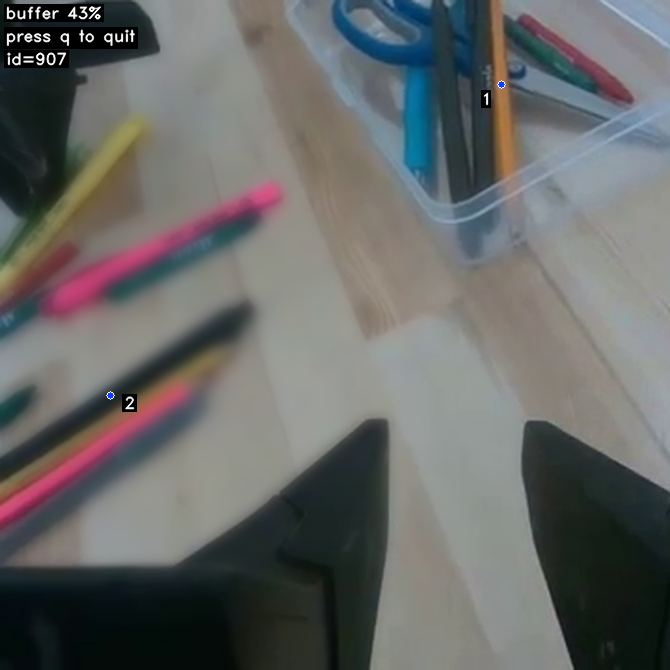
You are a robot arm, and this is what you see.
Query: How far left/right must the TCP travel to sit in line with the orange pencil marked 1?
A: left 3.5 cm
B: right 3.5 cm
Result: B
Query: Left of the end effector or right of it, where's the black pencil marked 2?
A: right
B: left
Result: B
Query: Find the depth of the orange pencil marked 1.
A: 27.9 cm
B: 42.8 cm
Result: A
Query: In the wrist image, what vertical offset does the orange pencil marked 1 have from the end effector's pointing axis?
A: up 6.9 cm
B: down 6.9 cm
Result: A
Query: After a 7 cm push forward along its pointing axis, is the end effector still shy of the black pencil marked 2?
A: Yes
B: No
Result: A
